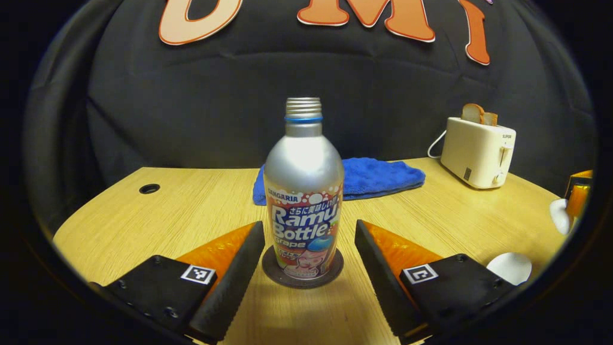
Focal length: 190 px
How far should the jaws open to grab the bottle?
5.2 cm
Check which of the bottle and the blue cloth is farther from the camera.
The blue cloth
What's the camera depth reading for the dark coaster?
13.9 cm
